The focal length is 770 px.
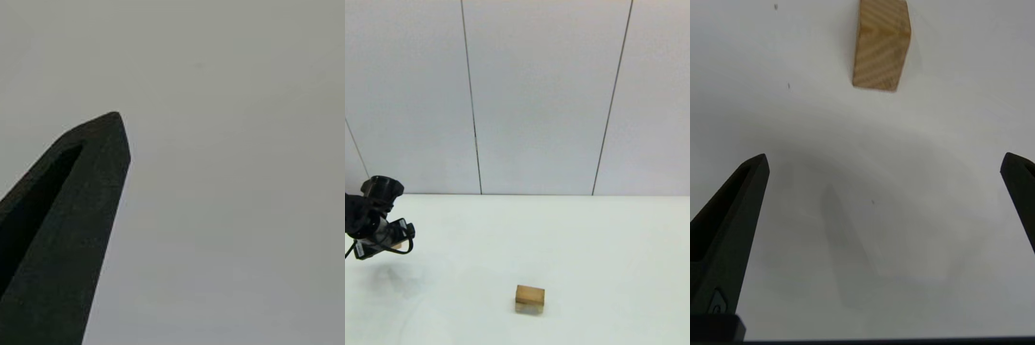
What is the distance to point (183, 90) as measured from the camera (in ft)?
1.737

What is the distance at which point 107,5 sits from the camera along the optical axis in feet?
2.052

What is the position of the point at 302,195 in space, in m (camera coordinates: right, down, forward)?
(0.075, 0.013, 0.438)

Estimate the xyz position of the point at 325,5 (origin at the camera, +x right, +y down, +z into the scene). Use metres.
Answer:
(0.122, -0.134, 0.602)

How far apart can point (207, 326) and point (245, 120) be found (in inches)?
6.47

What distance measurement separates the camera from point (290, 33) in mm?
575

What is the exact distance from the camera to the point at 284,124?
49.2cm

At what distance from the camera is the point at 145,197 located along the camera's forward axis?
452 millimetres

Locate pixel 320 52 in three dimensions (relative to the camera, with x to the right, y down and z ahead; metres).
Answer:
(0.108, -0.087, 0.551)

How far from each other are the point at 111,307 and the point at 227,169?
11.6 cm

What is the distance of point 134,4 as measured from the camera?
62.6cm

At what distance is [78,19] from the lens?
0.612m

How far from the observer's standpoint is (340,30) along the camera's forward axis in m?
0.572

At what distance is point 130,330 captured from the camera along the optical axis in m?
0.381
